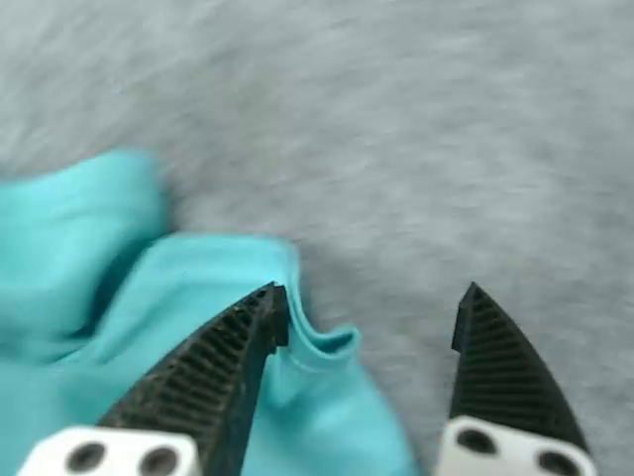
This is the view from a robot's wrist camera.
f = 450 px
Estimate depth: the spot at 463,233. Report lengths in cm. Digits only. 15.7
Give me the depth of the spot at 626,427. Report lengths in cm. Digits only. 16.2
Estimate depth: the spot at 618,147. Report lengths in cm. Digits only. 15.5
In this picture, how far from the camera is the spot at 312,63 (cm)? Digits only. 15.5
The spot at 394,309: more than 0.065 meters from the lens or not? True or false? true
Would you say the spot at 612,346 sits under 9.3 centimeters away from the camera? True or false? false
